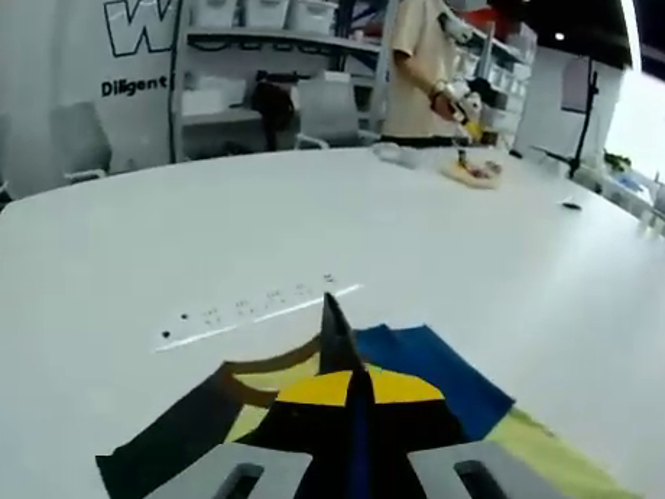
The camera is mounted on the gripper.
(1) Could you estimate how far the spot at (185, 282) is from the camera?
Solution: 377 mm
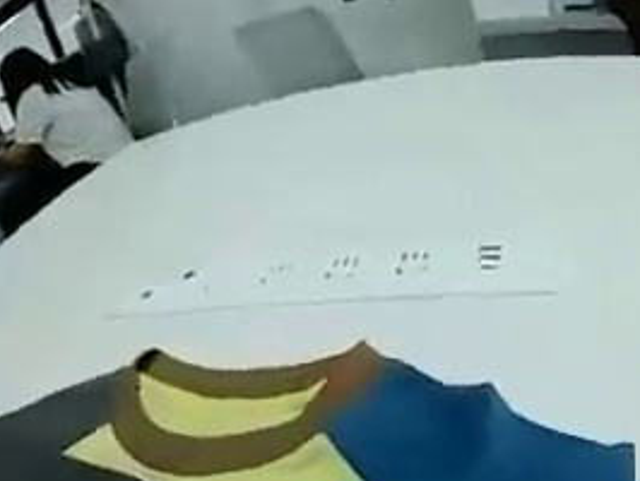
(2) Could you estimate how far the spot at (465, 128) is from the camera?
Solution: 476 mm
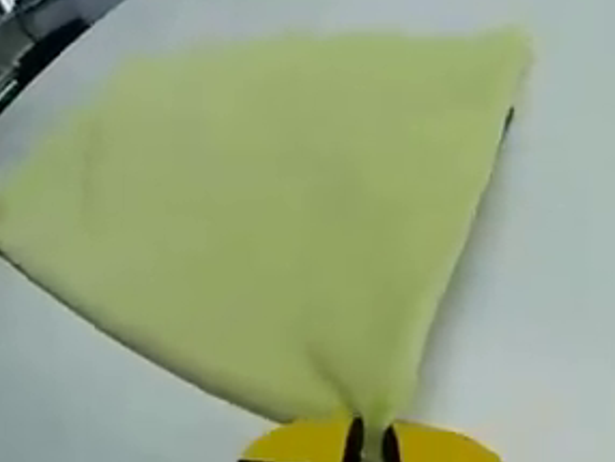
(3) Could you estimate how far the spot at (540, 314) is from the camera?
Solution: 130 mm
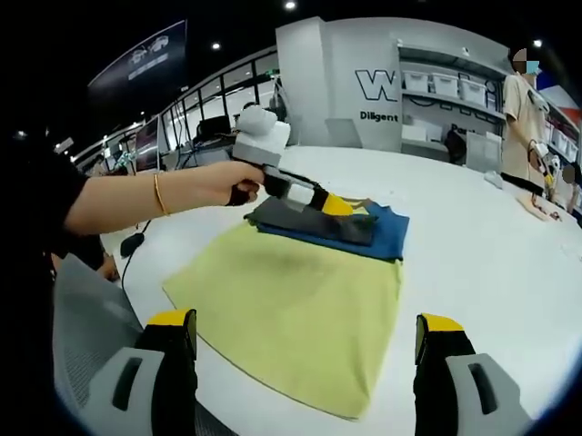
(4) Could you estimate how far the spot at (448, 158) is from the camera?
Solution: 1505 mm
